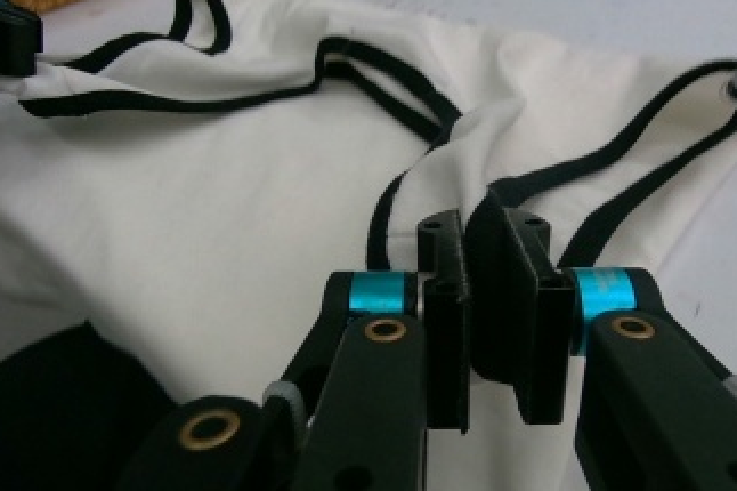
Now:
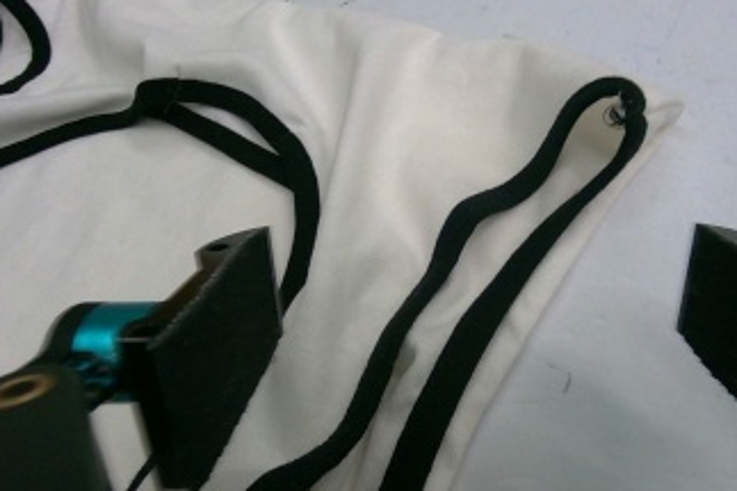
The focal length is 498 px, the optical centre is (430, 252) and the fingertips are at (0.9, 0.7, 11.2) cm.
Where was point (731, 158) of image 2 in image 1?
out of view
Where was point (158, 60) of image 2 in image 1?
[337, 24]
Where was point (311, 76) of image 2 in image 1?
[454, 65]
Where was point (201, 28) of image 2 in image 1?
[371, 15]
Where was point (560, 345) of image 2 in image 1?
[687, 281]
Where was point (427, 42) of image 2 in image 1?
[553, 46]
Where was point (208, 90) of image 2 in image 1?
[373, 53]
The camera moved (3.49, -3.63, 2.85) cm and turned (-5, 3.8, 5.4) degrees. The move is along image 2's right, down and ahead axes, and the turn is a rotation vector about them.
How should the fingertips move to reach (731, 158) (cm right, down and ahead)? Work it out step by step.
Same point in image 1: out of view, so can't triangulate
Depth by eye ≈ 16.4 cm
Right of the camera = (x - centre x) * depth / focal length = (731 - 430) * 16.4 / 498 = 9.9 cm
Down from the camera = (y - centre y) * depth / focal length = (158 - 252) * 16.4 / 498 = -3.1 cm
From the fingertips = (right, down, depth) - fingertips = (9.9, -3.1, 16.4) - (0.9, 0.7, 11.2) = (9.0, -3.8, 5.2) cm
Is that point where the fingertips would close? no
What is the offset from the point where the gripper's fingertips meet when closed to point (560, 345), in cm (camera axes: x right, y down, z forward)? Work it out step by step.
Same point in image 1: (687, 281)
Lens distortion: small
With the camera's turn undone = (687, 281) rotated by (5, -3.8, -5.4) degrees = (646, 215)
Disparity in y = 215 - 345 = -130 px
Pixels from centre = 215 - 252 = -37 px
Depth = (focal length * move down - pixels from centre * move ahead) / disparity = (498 * (-3.63) - (-37) * 2.85) / (-130) = (-1807.74 - (-105.45)) / (-130) = -1702.29 / (-130) = 13.1 cm
Right of the camera = (x - centre x) * depth / focal length = (560 - 430) * 13.1 / 498 = 3.4 cm
Down from the camera = (y - centre y) * depth / focal length = (345 - 252) * 13.1 / 498 = 2.4 cm
From the fingertips = (right, down, depth) - fingertips = (3.4, 2.4, 13.1) - (0.9, 0.7, 11.2) = (2.5, 1.7, 1.9) cm
Is that point where the fingertips would close? no
